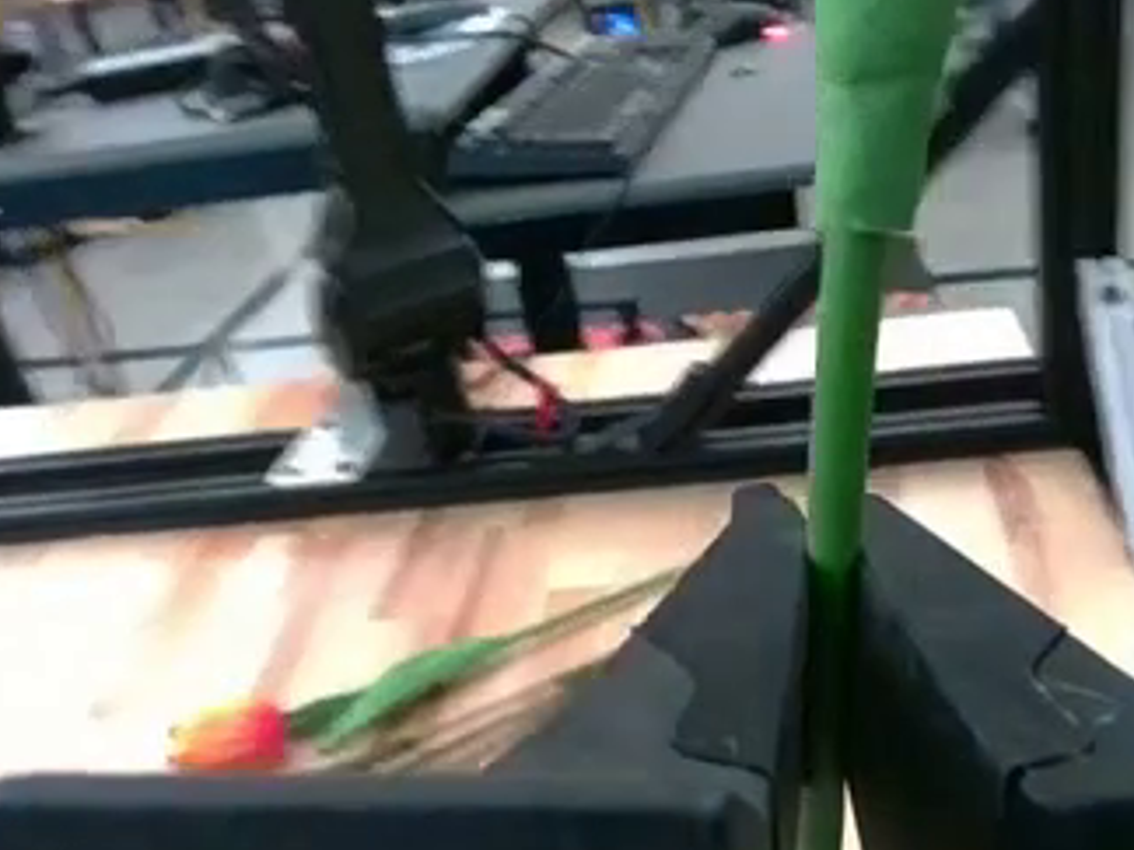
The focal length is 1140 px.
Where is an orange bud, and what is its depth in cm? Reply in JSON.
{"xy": [232, 736], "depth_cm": 44.8}
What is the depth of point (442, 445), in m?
0.638
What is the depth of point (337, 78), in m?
0.538
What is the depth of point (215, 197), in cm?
92.0
